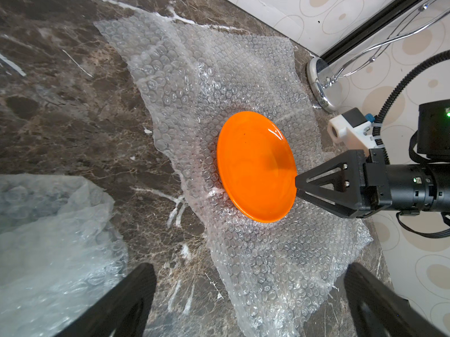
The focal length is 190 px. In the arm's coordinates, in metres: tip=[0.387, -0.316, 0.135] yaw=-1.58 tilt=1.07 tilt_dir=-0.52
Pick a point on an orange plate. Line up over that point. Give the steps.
Orange plate: at (255, 169)
Where the gripper would land: (163, 264)
Gap right in the image ≈ 0.110 m
Gap up in the image ≈ 0.114 m
Image right, in the arm's axes = (cos(yaw), sin(yaw)) = (cos(-1.58), sin(-1.58)) = (-0.009, -1.000)
Image up, in the arm's axes = (-sin(yaw), cos(yaw)) = (1.000, -0.009)
Move = gap right × image right + gap up × image up = 0.110 × (-0.009, -1.000) + 0.114 × (1.000, -0.009) = (0.113, -0.111) m
New position = tip + move = (0.387, -0.316) + (0.113, -0.111) = (0.500, -0.427) m
Distance to move = √(0.113² + (-0.111)²) = 0.158 m
Lined up before the move (within 0.02 m)? 0.158 ≥ 0.02, so no
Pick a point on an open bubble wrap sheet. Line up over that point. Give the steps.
Open bubble wrap sheet: at (214, 82)
Where the gripper would land: (163, 264)
Gap right in the image ≈ 0.032 m
Gap up in the image ≈ 0.221 m
Image right, in the arm's axes = (cos(yaw), sin(yaw)) = (cos(-1.58), sin(-1.58)) = (-0.009, -1.000)
Image up, in the arm's axes = (-sin(yaw), cos(yaw)) = (1.000, -0.009)
Move = gap right × image right + gap up × image up = 0.032 × (-0.009, -1.000) + 0.221 × (1.000, -0.009) = (0.221, -0.034) m
New position = tip + move = (0.387, -0.316) + (0.221, -0.034) = (0.608, -0.350) m
Distance to move = √(0.221² + (-0.034)²) = 0.224 m
Lined up before the move (within 0.02 m)? 0.224 ≥ 0.02, so no
